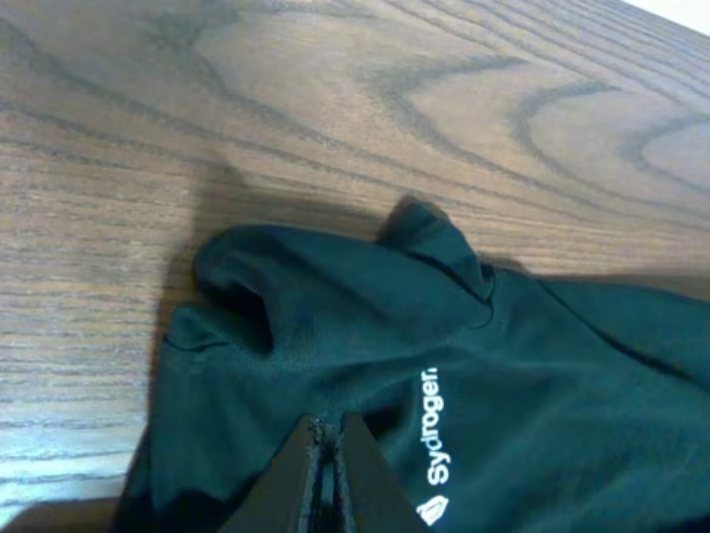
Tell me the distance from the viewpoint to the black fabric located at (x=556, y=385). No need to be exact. Close to 29 cm.
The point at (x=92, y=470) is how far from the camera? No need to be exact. I'd say 19 cm.
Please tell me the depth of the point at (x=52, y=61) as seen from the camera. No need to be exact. That's 19 cm.
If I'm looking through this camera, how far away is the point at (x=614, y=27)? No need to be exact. Estimated at 35 cm.
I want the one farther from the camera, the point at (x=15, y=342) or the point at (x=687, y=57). Probably the point at (x=687, y=57).
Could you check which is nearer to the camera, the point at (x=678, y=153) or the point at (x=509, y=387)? Going with the point at (x=509, y=387).
